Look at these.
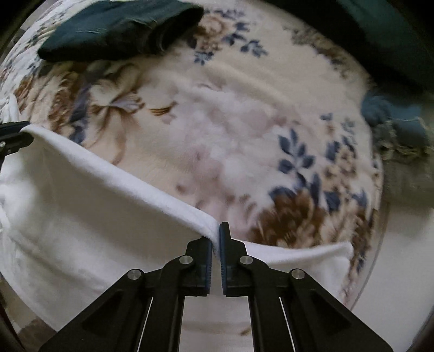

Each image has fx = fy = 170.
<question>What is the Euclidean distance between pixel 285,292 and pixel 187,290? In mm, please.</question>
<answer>44</answer>
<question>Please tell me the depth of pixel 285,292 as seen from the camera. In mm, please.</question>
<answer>58</answer>
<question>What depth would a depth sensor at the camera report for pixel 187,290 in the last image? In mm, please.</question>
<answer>60</answer>
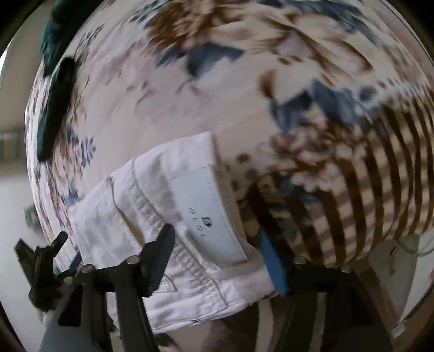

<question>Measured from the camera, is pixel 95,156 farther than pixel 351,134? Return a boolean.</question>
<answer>True</answer>
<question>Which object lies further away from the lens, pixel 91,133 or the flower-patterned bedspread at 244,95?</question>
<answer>pixel 91,133</answer>
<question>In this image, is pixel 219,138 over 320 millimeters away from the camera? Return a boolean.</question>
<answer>False</answer>
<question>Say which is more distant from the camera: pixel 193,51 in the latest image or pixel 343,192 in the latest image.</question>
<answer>pixel 193,51 in the latest image</answer>
